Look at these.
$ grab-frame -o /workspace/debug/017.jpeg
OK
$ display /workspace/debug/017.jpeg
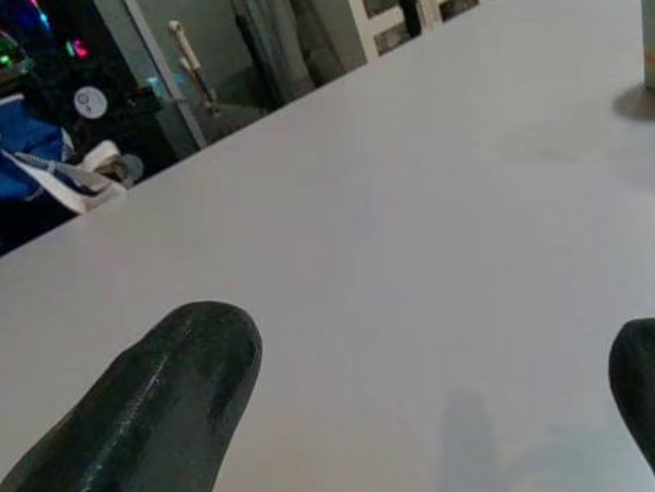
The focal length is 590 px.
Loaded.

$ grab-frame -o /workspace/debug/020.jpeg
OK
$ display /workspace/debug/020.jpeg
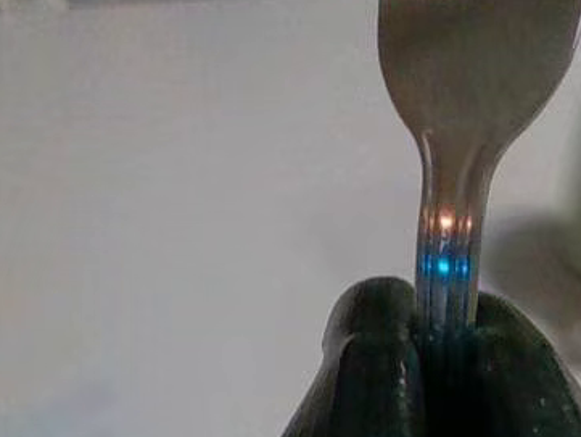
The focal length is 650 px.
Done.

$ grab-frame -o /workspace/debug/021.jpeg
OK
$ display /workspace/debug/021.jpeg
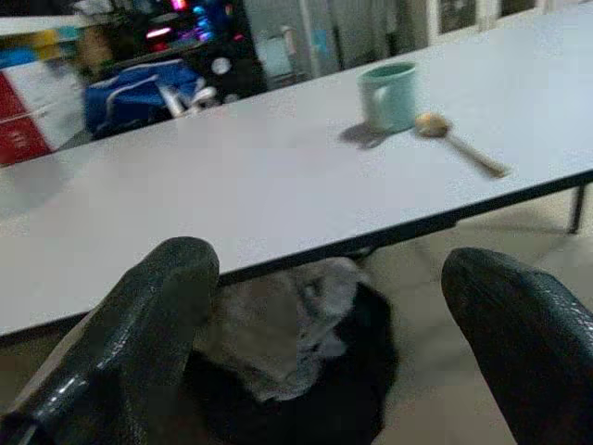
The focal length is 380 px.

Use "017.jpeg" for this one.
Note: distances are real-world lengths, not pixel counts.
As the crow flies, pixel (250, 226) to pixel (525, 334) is 27.2 centimeters.
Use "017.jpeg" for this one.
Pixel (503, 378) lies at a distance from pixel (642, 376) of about 16.4 centimeters.
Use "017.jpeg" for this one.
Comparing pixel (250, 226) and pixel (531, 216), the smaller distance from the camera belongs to pixel (531, 216).
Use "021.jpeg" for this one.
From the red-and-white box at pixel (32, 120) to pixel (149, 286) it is 112.4 centimeters.
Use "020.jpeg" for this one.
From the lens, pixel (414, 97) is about 9.3 centimeters away.
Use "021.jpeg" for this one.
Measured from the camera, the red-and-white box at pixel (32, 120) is 94.2 centimeters away.
